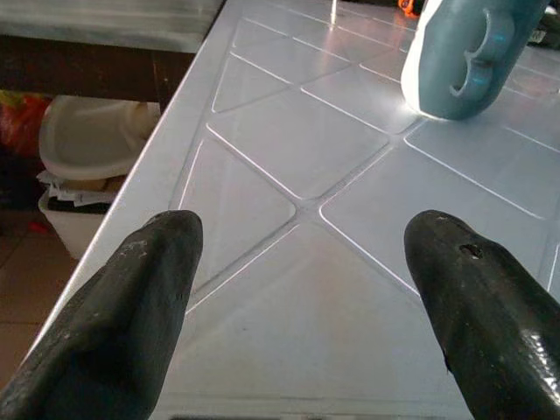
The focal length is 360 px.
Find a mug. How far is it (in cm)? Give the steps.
Position in the image: (469, 52)
Endpoints: (416, 34), (513, 67)
Apparent span = sqrt((513 - 416)^2 + (67 - 34)^2) = 102 px
True span: about 7.1 cm
Distance from the camera = focal length * true span / apparent span = 360 * 7.1 / 102 = 25.1 cm
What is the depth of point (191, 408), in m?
0.100
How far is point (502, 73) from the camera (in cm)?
24.5
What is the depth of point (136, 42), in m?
0.386
